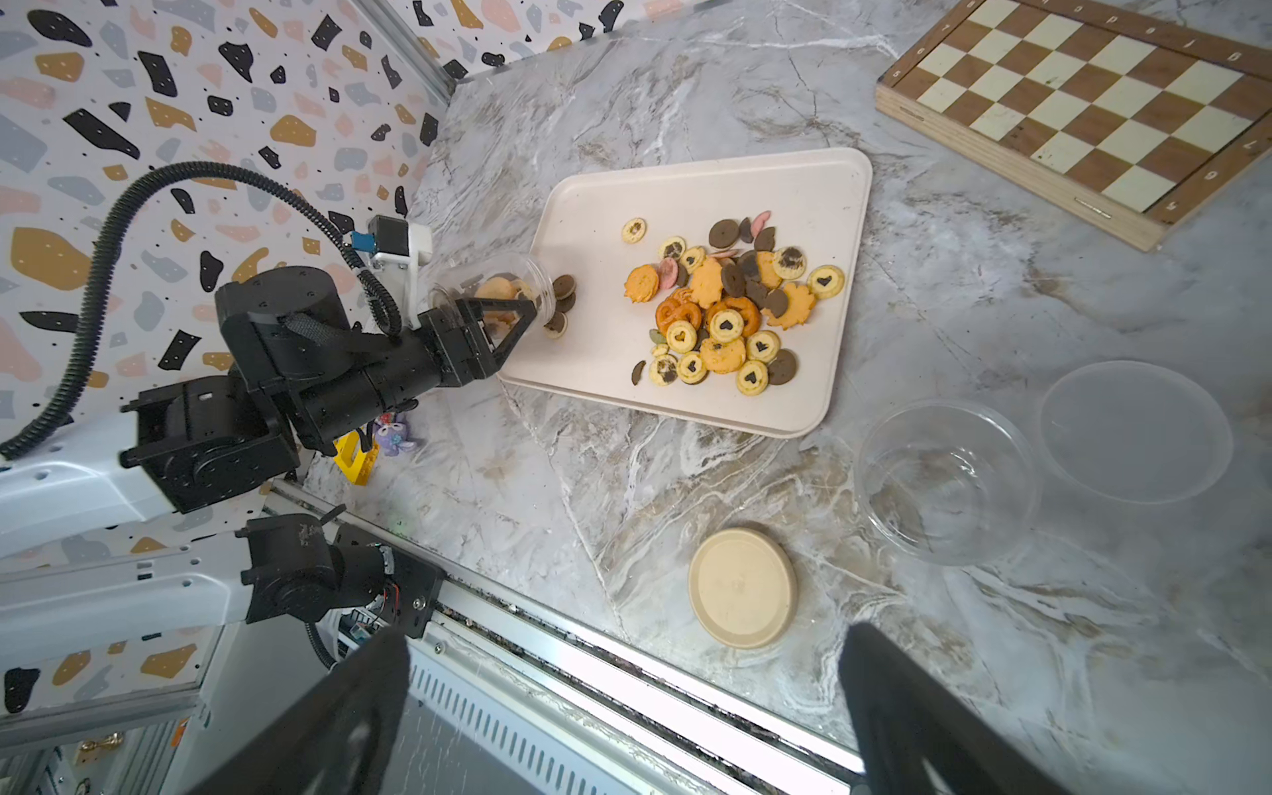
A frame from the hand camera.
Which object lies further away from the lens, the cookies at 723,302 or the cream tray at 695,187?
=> The cream tray
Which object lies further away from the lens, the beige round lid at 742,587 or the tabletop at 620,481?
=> The tabletop
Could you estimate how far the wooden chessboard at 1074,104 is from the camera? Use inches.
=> Around 12.8 in
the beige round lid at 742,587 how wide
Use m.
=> Around 0.084 m
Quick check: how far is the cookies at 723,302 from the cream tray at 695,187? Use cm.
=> Around 15.4 cm
